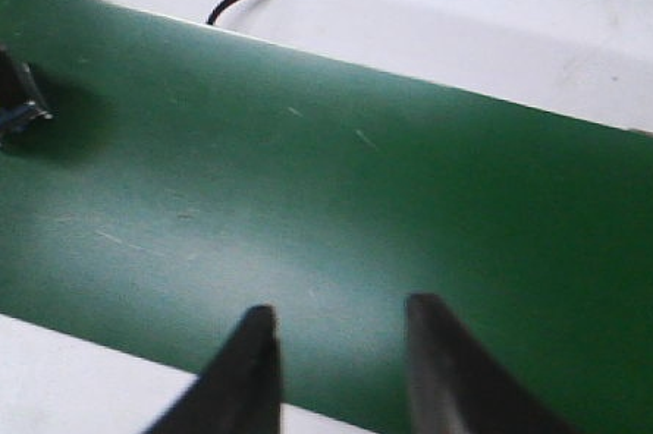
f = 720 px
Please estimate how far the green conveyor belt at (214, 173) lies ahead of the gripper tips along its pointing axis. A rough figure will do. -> 19 cm
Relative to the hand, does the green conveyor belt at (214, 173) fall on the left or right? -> left
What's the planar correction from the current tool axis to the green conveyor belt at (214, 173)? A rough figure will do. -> left 6 cm, down 4 cm
